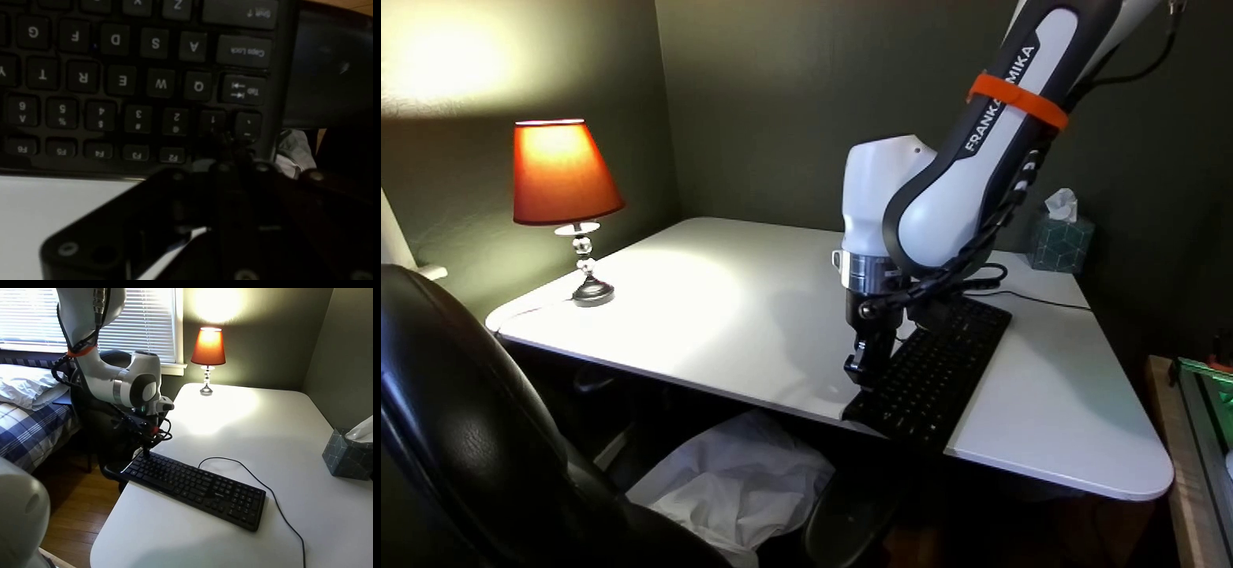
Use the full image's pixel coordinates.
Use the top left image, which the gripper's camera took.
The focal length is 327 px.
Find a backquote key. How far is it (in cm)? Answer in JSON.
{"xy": [247, 126], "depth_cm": 17.1}
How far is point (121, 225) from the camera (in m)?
0.095
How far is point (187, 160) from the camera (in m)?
0.174
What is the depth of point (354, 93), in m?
0.264
